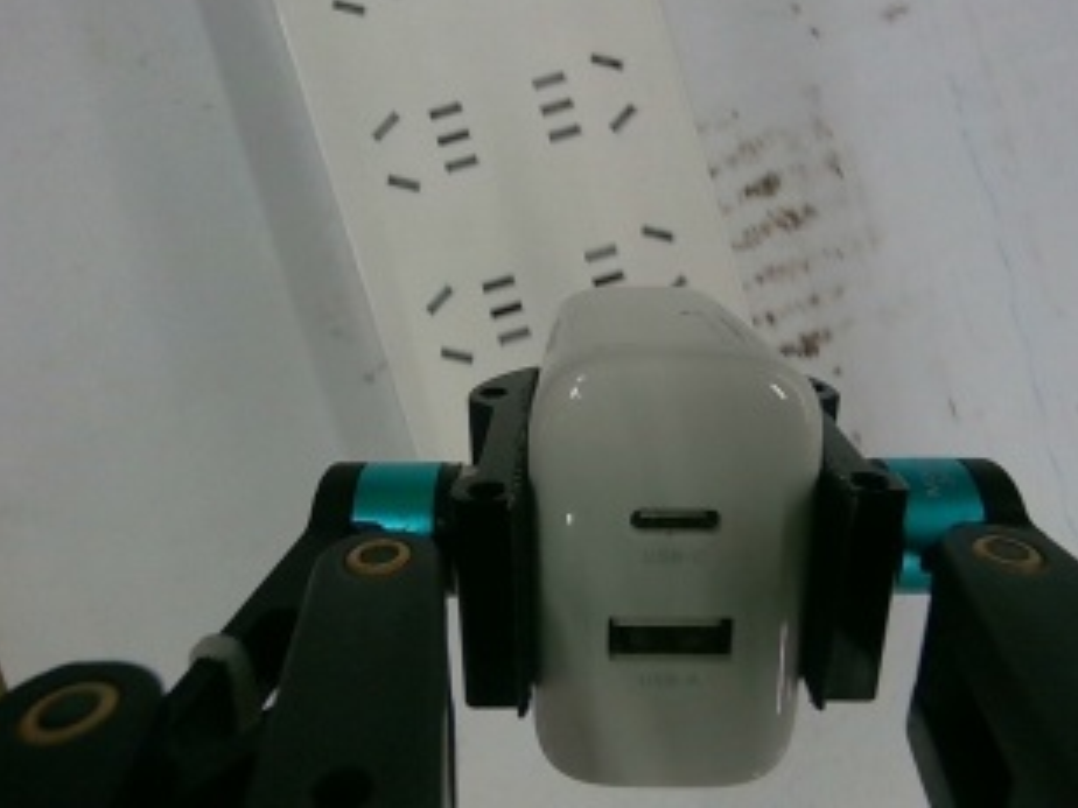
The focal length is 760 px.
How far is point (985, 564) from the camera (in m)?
0.070
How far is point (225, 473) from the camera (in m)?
0.207
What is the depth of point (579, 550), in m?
0.082
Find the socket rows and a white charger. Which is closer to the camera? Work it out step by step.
Socket rows: at (498, 134), depth ≈ 17.7 cm
White charger: at (663, 561), depth ≈ 8.2 cm
Comparison: 8.2 < 17.7
Answer: white charger
